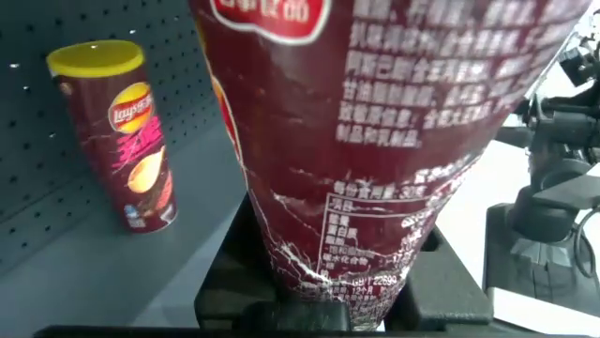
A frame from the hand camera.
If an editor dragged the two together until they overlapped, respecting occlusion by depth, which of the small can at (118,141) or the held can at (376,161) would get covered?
The small can

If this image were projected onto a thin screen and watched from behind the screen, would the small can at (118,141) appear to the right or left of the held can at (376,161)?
Right

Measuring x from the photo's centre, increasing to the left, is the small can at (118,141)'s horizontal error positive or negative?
Positive

